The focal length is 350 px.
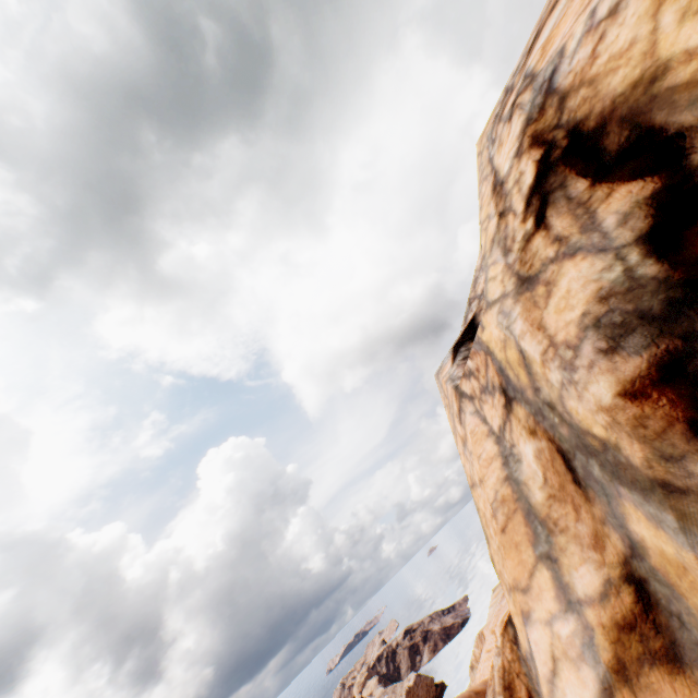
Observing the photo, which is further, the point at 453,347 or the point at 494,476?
the point at 453,347

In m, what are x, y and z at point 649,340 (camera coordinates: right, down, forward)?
(2.04, -0.06, 2.37)

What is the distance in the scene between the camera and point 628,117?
9.54 feet

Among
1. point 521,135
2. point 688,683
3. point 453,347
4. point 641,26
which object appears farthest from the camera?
point 453,347

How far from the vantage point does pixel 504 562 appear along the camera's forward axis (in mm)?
4453

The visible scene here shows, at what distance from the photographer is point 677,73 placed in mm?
2551

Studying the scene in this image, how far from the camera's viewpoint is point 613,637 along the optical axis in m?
2.64

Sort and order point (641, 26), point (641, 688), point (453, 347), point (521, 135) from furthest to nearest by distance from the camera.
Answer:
1. point (453, 347)
2. point (521, 135)
3. point (641, 26)
4. point (641, 688)

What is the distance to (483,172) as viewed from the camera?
5.45 metres

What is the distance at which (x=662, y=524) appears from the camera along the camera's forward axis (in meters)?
2.22

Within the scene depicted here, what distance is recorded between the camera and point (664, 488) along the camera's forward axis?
85.5 inches

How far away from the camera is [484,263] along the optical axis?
4527 millimetres

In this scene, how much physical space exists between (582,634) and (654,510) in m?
1.42

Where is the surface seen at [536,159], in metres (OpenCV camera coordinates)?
(1.99, -2.01, 3.71)

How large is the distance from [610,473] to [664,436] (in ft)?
1.96

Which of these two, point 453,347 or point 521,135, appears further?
point 453,347

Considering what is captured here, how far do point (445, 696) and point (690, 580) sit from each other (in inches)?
4413

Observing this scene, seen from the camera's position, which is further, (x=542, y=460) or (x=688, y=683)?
(x=542, y=460)

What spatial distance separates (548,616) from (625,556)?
1.05 metres

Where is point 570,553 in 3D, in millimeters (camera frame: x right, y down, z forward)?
(1992, 1836, 3133)

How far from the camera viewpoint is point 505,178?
422cm

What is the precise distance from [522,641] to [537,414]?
2945mm

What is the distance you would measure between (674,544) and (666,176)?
2.59 m
